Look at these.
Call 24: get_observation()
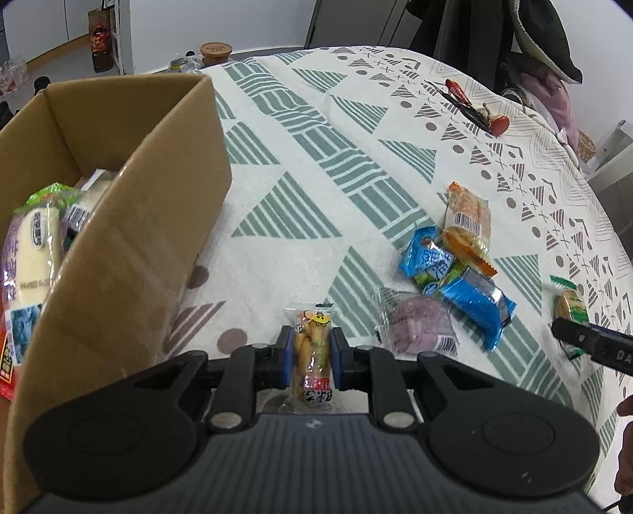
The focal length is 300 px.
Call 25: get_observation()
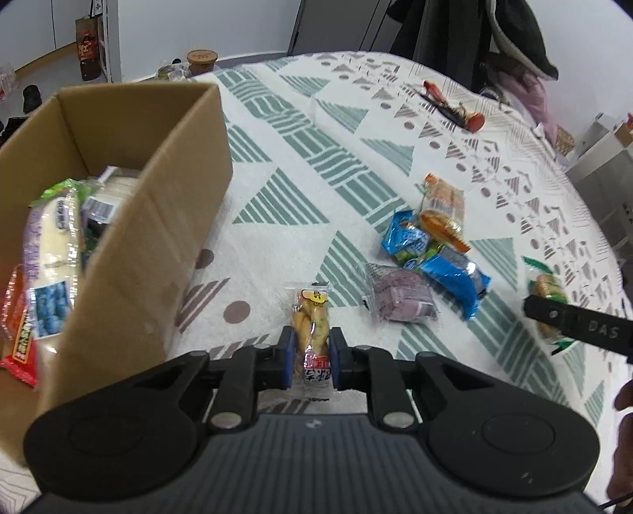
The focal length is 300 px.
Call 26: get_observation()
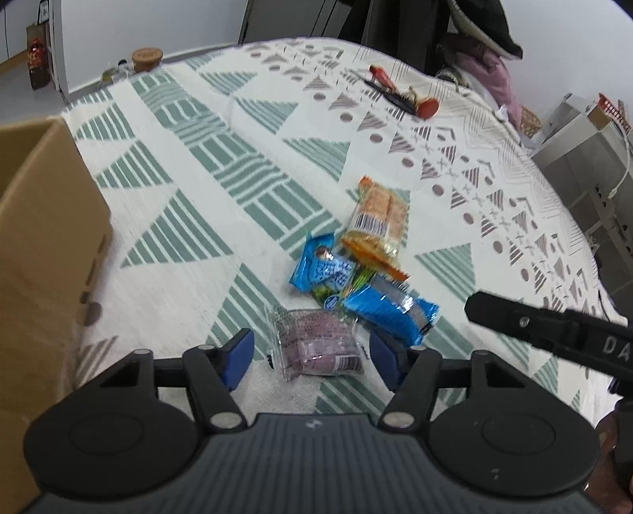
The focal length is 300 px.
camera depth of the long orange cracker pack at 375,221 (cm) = 19.3
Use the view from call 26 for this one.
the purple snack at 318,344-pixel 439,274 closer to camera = purple snack at 318,344
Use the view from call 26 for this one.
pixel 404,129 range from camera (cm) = 34.2
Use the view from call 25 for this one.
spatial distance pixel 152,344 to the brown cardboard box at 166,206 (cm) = 6.3
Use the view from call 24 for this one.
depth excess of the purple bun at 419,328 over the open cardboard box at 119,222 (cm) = 7.5
